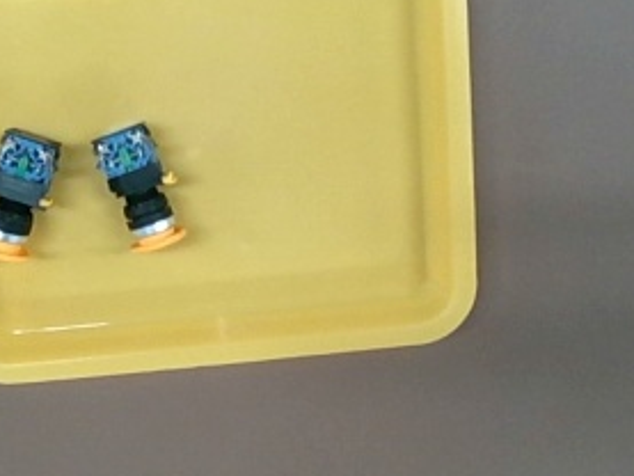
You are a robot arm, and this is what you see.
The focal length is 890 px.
If you measured from the camera, would the spot at pixel <35, 74> or the spot at pixel <488, 433> be closer? Reply in plain English.
Answer:
It's the spot at pixel <35, 74>.
Please tell me the depth of the spot at pixel <527, 136> as seen from the camera. (in mm) Reply in plain English.
Answer:
I'd estimate 574 mm.
Is the yellow tray near <390, 328> nearer than 720 mm to the camera or not? Yes or no?
Answer:
yes
How far is the spot at pixel <399, 369> from me, looking through this camera (mm)? Reply in plain English.
Answer:
It's about 602 mm away.
Measure the straight-line distance from the spot at pixel <399, 369> to the yellow tray near <390, 328>. (in mm) Reply in plain English.
Answer:
Straight line: 45 mm.
Estimate the true distance between the spot at pixel <275, 246> and the spot at pixel <236, 156>. (in mm) Reply in plain English.
Answer:
Estimated: 63 mm.
